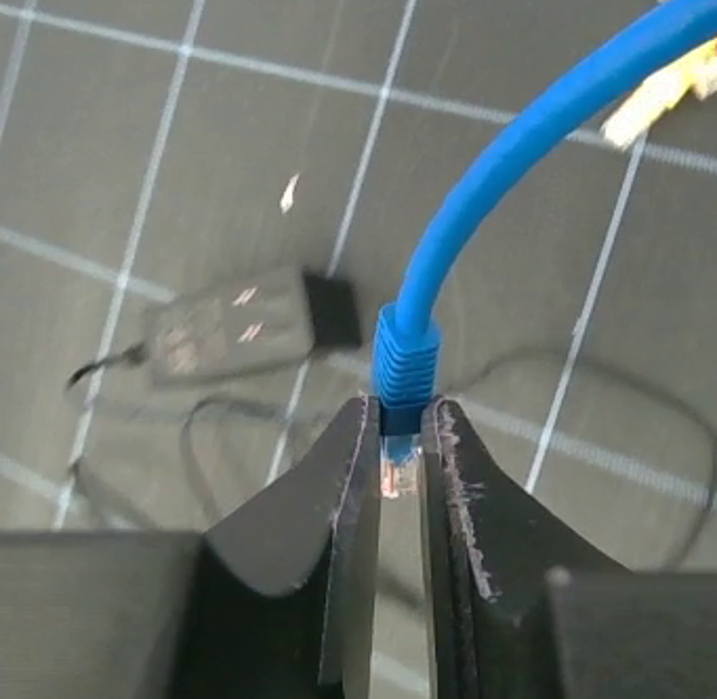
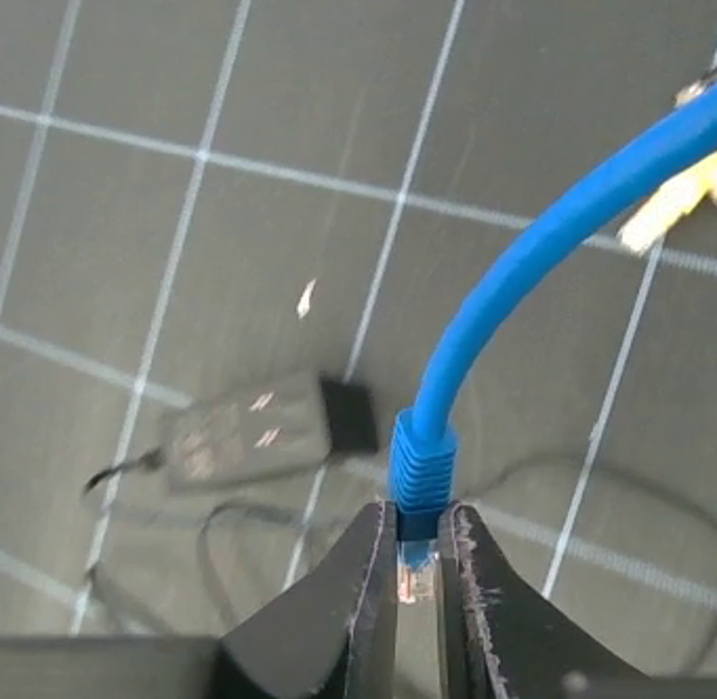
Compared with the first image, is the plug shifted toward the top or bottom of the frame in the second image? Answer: bottom
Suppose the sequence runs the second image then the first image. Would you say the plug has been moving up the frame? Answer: yes
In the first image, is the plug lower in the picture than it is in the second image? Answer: no
